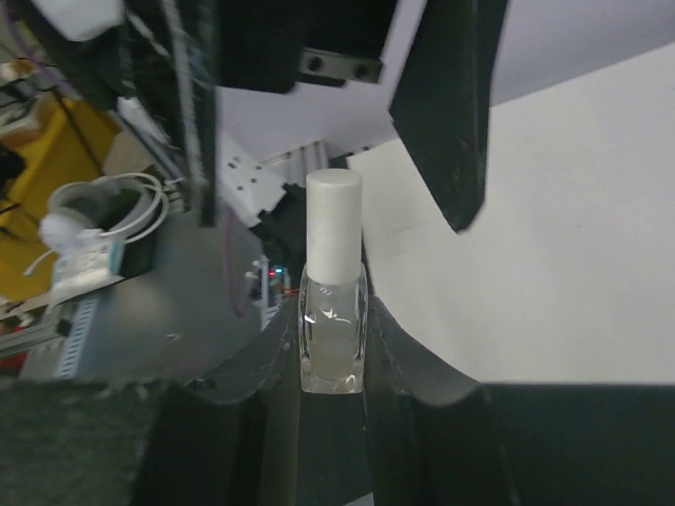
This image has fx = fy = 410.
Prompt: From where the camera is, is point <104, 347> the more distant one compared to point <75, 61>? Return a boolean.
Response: true

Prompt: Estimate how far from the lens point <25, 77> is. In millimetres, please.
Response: It's 620 mm away.

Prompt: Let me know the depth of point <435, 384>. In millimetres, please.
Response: It's about 74 mm away.

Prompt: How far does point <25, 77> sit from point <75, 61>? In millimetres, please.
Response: I get 334 mm.

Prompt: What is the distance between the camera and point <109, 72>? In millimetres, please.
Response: 401 mm, roughly.

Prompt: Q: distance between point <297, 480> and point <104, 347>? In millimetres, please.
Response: It comes to 417 mm.

